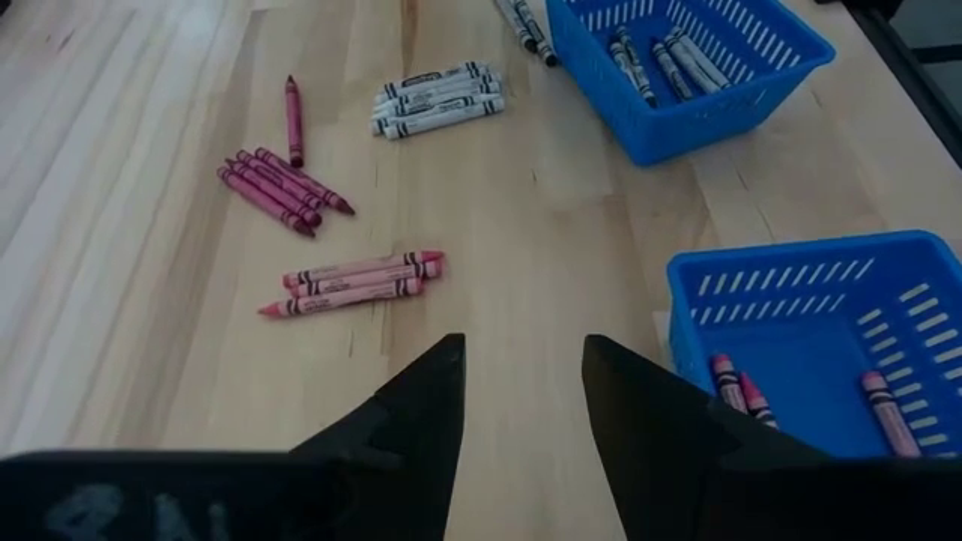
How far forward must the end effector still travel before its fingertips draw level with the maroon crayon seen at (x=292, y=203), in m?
0.20
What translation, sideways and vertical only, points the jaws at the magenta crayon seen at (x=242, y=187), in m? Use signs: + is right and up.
[-0.17, 0.00]
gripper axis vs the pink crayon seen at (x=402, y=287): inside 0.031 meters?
No.
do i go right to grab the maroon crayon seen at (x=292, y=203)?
No.
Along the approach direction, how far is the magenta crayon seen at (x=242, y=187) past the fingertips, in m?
0.22
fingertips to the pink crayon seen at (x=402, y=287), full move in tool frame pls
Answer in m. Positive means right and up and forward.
[-0.06, -0.04, 0.15]
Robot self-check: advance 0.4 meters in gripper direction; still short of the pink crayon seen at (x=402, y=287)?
No.
